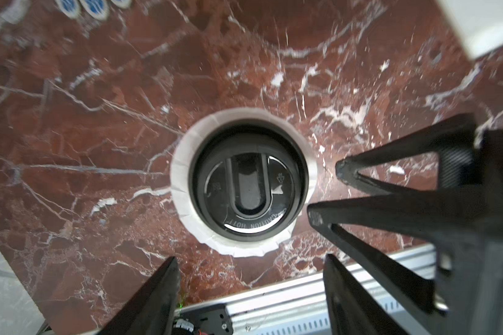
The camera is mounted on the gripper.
- left-right and up-down from the tool axis to the lid at (x=246, y=186): 0.1 cm to the left; 0.5 cm up
- remaining stroke from fingertips to the lid at (x=246, y=186): 5.1 cm
